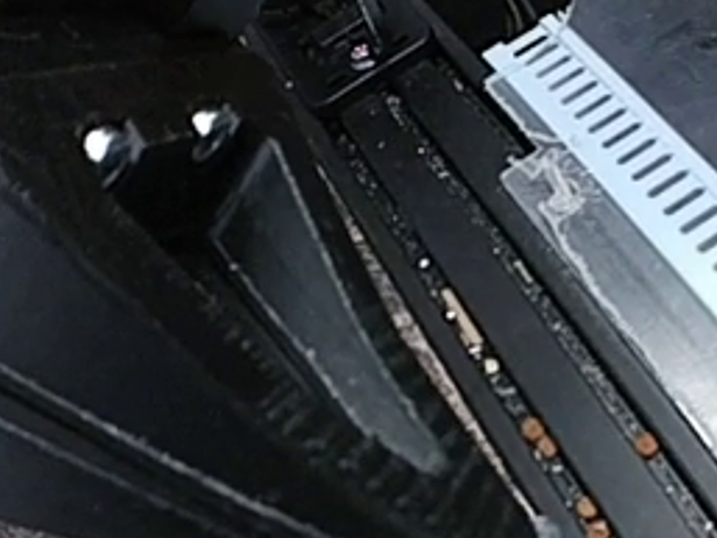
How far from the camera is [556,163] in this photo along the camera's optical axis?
0.373 metres

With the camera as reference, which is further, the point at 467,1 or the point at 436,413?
the point at 467,1

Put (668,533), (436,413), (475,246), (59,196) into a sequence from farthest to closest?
(475,246) > (668,533) > (436,413) > (59,196)

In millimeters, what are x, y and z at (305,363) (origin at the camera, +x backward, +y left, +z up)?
(-112, 6, -11)

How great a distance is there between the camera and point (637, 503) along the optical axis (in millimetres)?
293

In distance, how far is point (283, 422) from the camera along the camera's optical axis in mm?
89

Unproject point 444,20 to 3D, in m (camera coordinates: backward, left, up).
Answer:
(-0.462, -0.041, 0.123)

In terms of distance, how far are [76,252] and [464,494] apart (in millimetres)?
48

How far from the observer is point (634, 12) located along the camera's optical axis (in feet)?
1.348

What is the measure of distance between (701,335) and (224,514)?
0.843ft

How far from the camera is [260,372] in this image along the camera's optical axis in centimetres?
9.1

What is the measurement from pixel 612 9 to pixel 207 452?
37.9 cm

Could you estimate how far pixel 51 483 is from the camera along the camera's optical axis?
0.293 feet

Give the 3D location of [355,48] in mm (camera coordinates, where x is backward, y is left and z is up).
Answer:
(-455, 3, 106)

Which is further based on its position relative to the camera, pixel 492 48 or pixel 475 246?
pixel 492 48

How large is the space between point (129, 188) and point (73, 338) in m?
0.022

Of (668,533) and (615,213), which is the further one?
(615,213)

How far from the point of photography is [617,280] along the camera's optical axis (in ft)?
1.111

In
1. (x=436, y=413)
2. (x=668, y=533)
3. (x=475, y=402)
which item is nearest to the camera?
(x=436, y=413)

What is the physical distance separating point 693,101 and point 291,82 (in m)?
0.198

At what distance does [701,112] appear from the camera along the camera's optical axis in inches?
14.36

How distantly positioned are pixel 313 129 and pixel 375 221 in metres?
0.071

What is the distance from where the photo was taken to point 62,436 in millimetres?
88
